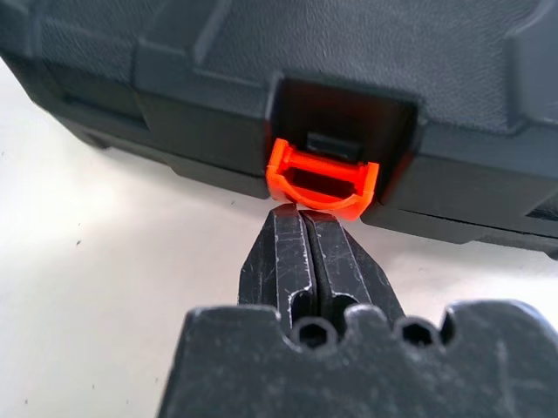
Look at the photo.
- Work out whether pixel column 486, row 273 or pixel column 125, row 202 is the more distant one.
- pixel column 125, row 202
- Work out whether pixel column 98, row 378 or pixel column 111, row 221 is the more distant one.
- pixel column 111, row 221
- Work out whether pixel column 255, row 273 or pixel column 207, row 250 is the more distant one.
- pixel column 207, row 250
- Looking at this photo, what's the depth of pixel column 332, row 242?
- 7.6 centimeters
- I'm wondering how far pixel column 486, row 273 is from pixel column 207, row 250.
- 10.5 centimeters
